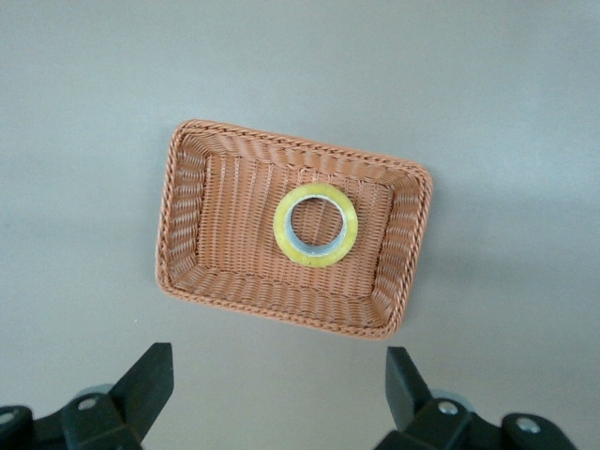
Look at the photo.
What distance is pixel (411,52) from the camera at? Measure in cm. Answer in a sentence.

The depth is 49.4 cm.

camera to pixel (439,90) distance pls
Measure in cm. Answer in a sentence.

I'd say 50.1 cm.

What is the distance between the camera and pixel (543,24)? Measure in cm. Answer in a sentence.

It's roughly 48.1 cm from the lens.

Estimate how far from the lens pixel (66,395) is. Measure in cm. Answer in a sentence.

The depth is 61.2 cm.

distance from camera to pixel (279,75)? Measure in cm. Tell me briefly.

Estimated at 50.8 cm.

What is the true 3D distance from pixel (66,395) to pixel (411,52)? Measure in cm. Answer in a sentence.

That's roughly 77.0 cm.

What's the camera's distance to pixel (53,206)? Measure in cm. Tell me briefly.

55.8 cm, roughly.

